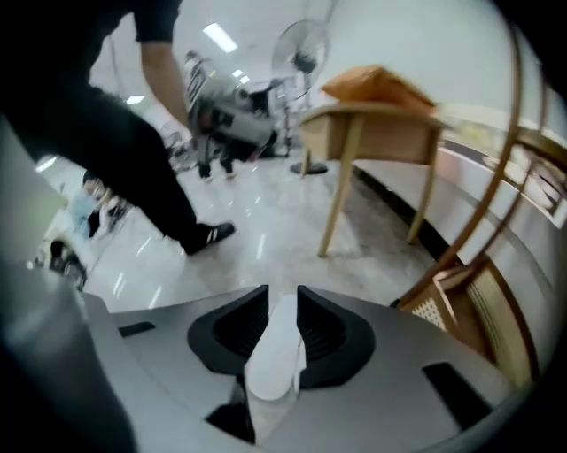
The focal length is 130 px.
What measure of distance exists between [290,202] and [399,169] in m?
0.660

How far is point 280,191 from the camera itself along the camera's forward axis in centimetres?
97.6

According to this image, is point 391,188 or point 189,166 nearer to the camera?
point 391,188

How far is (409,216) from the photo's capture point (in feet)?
1.851

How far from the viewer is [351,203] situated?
0.770 meters

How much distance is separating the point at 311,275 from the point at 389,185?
27.84 inches

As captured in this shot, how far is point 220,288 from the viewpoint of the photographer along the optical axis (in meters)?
0.408

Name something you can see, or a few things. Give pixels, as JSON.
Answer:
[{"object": "white slippers", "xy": [275, 359]}]

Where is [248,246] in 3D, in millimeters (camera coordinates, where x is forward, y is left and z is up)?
(566, 159, -98)

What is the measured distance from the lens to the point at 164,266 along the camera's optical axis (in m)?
0.490

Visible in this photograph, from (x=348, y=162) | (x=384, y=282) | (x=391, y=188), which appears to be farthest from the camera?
(x=391, y=188)

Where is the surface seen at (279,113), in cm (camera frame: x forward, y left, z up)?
(209.4, 10.3, 206.9)

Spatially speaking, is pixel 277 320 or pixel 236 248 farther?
pixel 236 248

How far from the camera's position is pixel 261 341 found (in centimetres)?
27.8

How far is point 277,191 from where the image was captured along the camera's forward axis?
980 millimetres

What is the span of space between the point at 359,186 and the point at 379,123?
2.574 feet

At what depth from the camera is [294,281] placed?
1.365 ft

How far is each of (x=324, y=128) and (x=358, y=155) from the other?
0.114 meters
